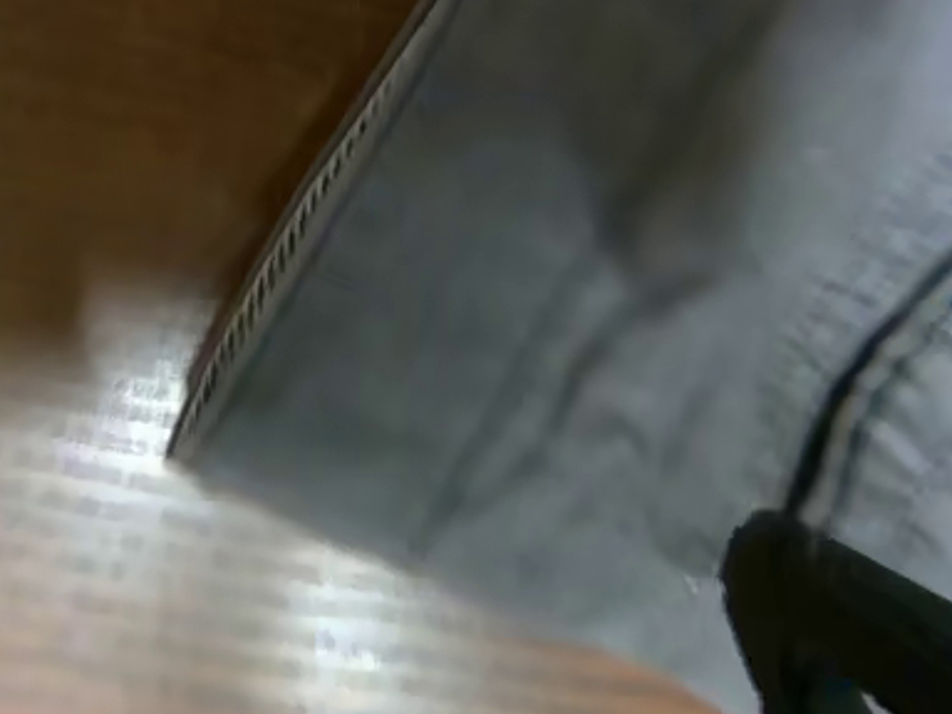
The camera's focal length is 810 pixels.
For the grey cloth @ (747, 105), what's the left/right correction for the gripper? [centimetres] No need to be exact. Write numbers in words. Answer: Right six centimetres.
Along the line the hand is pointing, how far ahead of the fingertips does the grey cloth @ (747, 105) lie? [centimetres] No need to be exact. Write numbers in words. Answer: Six centimetres.
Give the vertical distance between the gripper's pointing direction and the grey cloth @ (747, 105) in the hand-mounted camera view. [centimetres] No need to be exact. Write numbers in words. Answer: Up four centimetres.
